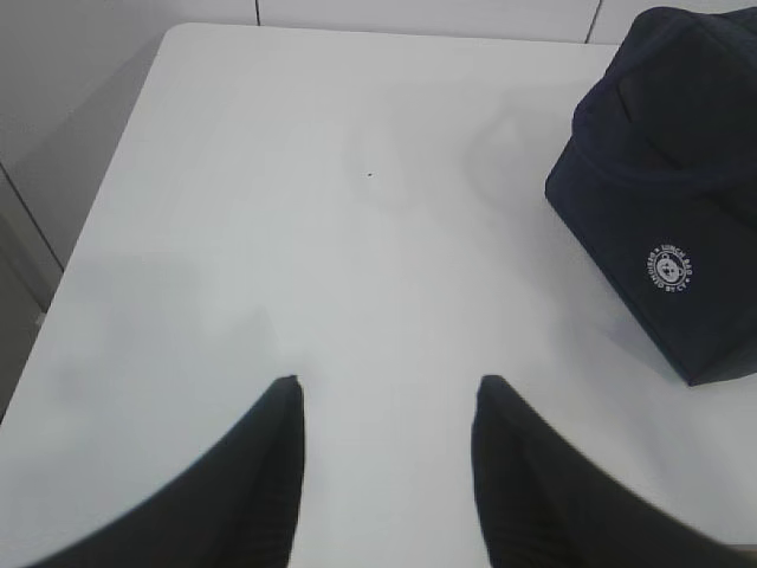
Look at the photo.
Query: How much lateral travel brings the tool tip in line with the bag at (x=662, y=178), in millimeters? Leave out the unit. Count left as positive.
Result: -163
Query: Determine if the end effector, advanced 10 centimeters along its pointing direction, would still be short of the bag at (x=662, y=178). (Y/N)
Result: Y
